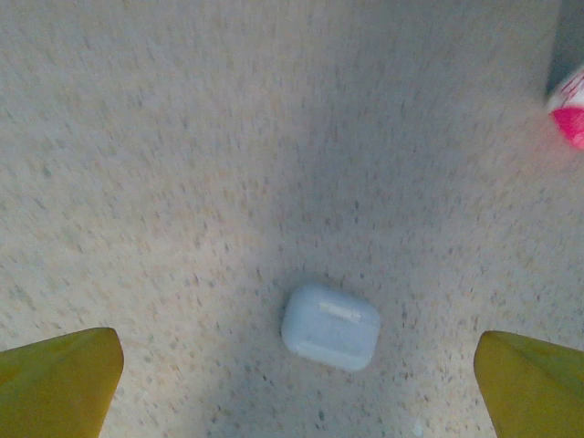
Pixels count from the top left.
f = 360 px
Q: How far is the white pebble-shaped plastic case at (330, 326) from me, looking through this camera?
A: 21.2 cm
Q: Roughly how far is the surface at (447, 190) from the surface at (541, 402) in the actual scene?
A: 23.4 cm
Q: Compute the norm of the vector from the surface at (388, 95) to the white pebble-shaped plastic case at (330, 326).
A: 20.0 cm
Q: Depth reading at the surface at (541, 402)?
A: 6.9 cm
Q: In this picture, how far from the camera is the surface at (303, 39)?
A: 30.2 cm
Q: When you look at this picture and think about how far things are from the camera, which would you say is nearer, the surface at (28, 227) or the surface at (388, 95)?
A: The surface at (28, 227)
